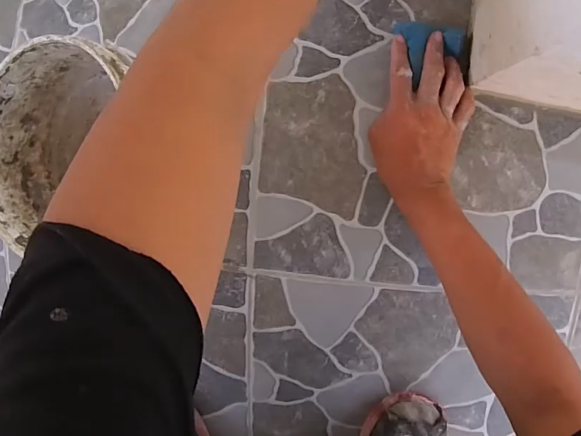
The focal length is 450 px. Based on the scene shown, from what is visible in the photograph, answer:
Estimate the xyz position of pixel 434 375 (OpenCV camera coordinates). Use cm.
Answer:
(17.0, 20.0, 51.1)

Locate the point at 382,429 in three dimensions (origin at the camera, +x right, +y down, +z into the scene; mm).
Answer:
(101, 261, 495)

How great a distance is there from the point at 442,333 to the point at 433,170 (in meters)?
0.203

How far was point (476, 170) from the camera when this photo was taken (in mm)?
463

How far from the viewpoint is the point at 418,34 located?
417mm

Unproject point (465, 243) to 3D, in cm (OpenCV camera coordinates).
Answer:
(15.8, 2.6, 38.5)

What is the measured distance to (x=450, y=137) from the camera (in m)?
0.430

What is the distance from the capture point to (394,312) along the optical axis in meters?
0.504

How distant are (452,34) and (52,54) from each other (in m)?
0.410

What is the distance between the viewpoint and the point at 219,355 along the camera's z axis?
0.555 metres

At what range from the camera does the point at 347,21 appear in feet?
1.514

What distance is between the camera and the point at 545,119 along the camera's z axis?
0.438 m

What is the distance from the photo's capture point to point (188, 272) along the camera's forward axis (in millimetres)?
173

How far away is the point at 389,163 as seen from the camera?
0.431 meters
